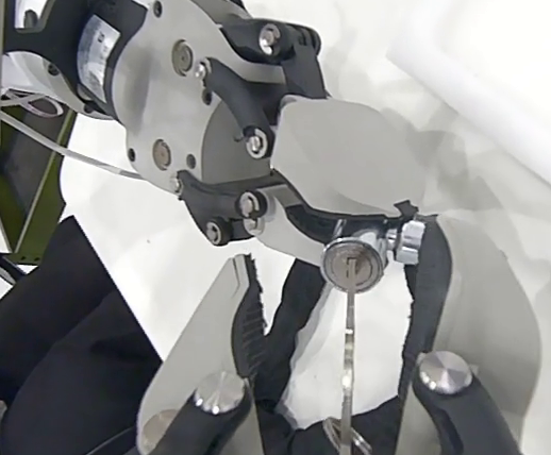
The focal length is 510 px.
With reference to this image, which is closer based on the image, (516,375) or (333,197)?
(516,375)

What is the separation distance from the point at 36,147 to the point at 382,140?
3.164ft

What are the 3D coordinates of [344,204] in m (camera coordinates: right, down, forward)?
(0.019, -0.006, 0.151)

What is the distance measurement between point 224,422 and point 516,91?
18.4cm

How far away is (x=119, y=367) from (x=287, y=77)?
19.19 inches

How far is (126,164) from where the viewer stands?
19.36 inches

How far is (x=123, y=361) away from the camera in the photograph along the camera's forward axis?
578 millimetres

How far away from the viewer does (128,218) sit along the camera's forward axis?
19.17 inches

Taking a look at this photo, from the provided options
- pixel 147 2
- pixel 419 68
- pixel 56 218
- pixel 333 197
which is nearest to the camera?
pixel 333 197

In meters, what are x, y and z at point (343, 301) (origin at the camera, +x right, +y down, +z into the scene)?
(0.039, 0.047, 0.311)

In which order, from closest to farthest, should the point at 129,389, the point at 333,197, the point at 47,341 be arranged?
the point at 333,197, the point at 129,389, the point at 47,341

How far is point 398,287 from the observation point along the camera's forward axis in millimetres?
283

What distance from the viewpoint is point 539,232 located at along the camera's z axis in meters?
0.23

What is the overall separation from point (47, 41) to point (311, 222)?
0.13 meters

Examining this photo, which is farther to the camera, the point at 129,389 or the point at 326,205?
the point at 129,389

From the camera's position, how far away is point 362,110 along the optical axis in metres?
0.17

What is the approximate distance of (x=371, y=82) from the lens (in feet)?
1.00

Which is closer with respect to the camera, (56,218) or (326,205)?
(326,205)

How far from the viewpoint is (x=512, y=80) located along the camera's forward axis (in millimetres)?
205

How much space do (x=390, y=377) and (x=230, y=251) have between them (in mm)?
161

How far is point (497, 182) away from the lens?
24.4 cm

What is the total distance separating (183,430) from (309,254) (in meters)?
0.10

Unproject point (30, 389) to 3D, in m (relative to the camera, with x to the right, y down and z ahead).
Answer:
(-0.306, 0.203, 0.651)
